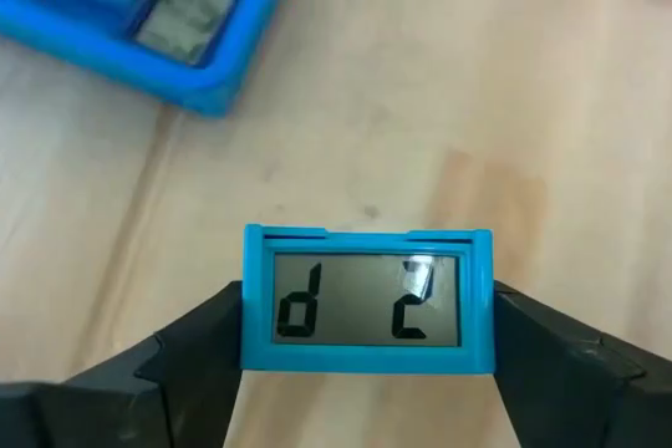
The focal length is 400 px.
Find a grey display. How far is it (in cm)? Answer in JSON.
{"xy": [354, 299], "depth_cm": 9.3}
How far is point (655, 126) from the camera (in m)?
0.158
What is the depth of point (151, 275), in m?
0.137
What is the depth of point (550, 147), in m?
0.154
